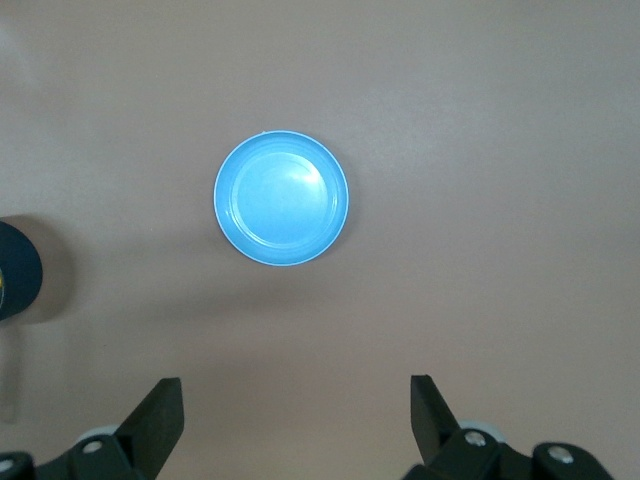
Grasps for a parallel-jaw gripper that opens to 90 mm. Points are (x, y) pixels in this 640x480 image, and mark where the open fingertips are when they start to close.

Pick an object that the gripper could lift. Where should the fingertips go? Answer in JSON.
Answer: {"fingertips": [[294, 235], [305, 267]]}

